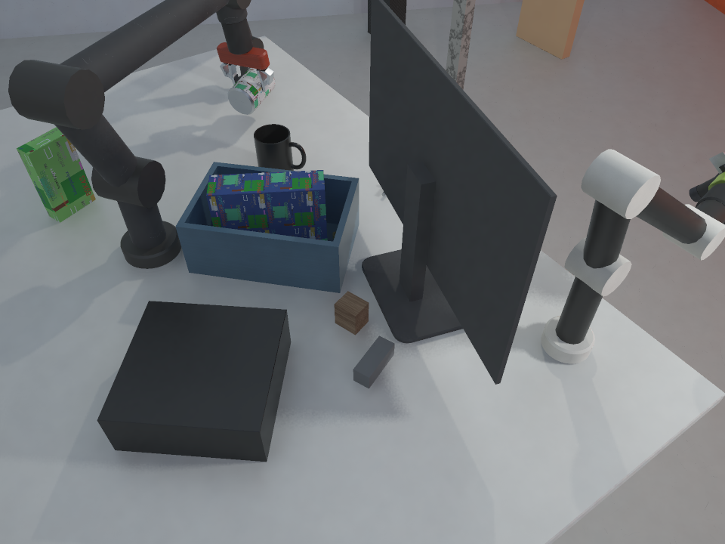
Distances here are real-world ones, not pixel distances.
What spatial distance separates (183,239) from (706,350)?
6.019ft

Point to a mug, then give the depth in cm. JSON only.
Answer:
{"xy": [276, 151], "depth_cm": 130.7}

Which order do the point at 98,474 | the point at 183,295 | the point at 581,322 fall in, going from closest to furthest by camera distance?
1. the point at 98,474
2. the point at 581,322
3. the point at 183,295

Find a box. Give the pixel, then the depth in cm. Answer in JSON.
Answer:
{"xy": [199, 381], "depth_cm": 88.8}

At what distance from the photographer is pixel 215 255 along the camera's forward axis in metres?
1.12

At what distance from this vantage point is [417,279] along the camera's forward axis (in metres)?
1.07

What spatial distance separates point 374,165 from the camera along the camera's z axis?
1.21 m

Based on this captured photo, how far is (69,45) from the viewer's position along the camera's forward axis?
3646 mm

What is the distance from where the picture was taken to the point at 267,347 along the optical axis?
931 mm

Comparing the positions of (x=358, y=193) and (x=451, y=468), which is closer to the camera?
(x=451, y=468)

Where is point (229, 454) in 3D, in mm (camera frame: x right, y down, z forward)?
(-196, 270, 886)

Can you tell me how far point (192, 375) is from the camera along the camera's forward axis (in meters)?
0.90

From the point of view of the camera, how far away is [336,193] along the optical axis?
1.20m

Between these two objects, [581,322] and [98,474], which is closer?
[98,474]

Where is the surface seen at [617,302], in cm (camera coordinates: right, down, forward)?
(94.6, 11.4, 222.7)

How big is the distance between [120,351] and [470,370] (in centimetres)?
60.1

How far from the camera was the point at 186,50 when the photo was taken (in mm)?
3613

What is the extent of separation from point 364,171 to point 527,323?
538mm

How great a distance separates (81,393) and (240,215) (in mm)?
410
